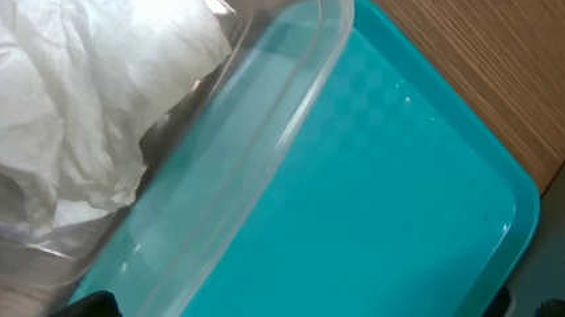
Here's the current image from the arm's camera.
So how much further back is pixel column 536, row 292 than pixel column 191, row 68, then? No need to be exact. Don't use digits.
Eleven centimetres
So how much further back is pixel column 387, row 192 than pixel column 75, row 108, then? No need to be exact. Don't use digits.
Twelve centimetres
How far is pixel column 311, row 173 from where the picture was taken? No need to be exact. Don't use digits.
Twenty-eight centimetres
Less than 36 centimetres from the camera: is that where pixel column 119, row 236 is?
Yes
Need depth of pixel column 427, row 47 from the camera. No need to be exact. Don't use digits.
Thirty centimetres
